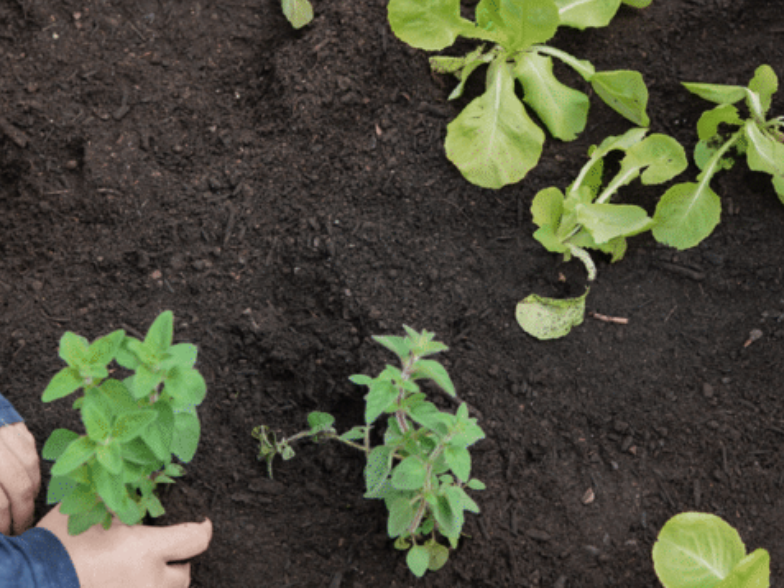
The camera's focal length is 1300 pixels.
1. From this photo, how wide is the green leaf located at (495,133)?
[1] 3.1 inches
[2] 1.8 inches
[3] 1.0 inches
[4] 0.6 inches
[1]
2. Checking: how far is the small sprout in soil located at (406,450) from my camera right now?
[1] 57.5 inches
[2] 94.4 inches
[3] 35.0 inches
[3]
3. How far would I have to move to get from the small sprout in soil located at (406,450) to the green leaf located at (495,133) in a straight line?
[1] 1.5 inches
[2] 11.2 inches
[3] 3.0 inches
[4] 5.8 inches
[2]
